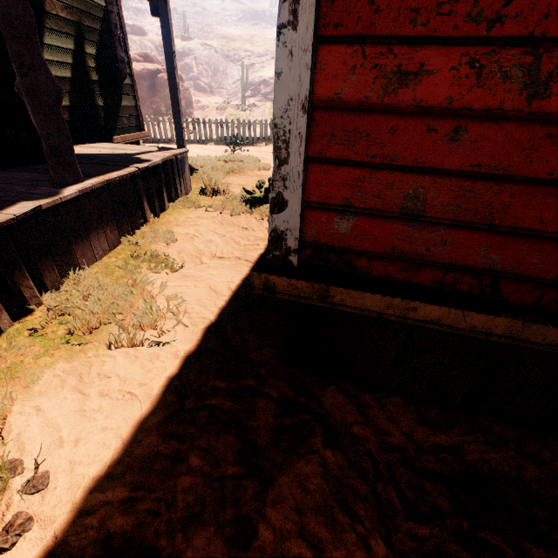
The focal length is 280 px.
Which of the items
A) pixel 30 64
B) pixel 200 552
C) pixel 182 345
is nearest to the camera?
pixel 200 552

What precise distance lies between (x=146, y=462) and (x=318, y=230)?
1646 mm

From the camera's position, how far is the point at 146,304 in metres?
2.68

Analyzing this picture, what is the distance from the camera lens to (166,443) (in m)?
1.69

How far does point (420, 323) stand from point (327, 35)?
4.39 feet

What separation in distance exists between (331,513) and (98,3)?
28.6ft

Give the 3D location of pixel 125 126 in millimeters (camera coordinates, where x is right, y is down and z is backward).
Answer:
(-3678, -3657, -6707)

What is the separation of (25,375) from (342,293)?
2344 mm

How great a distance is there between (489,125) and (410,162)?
0.95 feet

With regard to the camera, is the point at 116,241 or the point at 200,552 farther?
the point at 116,241

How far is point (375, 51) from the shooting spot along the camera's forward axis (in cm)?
105

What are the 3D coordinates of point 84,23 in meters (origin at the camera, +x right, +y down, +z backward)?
(-3.64, -4.77, -5.21)

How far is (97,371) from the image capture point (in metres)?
2.12

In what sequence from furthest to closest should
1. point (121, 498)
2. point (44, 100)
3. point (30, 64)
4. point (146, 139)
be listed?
point (146, 139), point (44, 100), point (30, 64), point (121, 498)

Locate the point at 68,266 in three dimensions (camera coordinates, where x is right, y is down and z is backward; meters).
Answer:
(-2.28, -0.14, -3.02)

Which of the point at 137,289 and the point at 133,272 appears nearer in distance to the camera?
the point at 137,289

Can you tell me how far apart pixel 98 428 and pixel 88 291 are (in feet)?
4.92

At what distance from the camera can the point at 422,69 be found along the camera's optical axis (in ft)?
3.39

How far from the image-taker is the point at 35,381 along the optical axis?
200 centimetres

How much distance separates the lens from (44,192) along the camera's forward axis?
9.20ft

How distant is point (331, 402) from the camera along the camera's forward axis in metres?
1.99

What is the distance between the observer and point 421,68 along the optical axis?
1033mm

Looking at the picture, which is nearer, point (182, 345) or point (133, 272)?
point (182, 345)
